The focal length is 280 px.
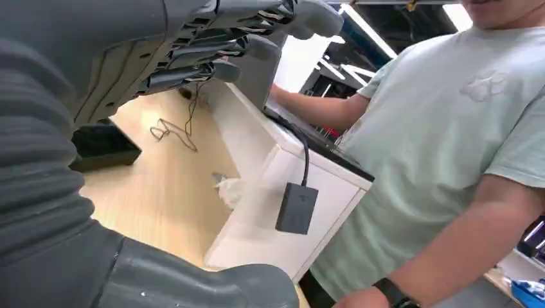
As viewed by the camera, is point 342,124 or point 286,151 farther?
point 342,124

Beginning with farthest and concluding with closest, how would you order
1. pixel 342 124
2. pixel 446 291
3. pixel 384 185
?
pixel 342 124 → pixel 384 185 → pixel 446 291

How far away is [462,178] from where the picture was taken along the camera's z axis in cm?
47.2

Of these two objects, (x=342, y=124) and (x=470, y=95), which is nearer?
(x=470, y=95)

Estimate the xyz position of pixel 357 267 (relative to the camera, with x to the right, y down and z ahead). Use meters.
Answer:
(0.165, 0.220, 0.541)

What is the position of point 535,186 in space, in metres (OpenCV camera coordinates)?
(0.373, 0.044, 0.391)

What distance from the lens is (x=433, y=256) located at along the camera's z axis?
0.400 m

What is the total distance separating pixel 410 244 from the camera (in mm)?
519

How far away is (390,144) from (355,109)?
256 millimetres

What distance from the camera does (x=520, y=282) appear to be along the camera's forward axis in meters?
1.894

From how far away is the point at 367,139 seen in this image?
0.607 m

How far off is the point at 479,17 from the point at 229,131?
824 millimetres

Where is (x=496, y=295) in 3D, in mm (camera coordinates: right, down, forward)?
(1709, 1071, 2104)

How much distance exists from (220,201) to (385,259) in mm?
376

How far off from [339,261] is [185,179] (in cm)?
38.7

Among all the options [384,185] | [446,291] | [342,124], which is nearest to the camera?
[446,291]

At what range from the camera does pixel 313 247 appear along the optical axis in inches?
19.88

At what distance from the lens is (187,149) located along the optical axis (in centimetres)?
82.4

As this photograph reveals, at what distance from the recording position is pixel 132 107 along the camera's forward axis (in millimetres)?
846

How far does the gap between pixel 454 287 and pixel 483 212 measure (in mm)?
118

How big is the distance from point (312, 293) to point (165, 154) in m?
0.472

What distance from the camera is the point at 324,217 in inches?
18.83

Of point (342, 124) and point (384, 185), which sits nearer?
point (384, 185)
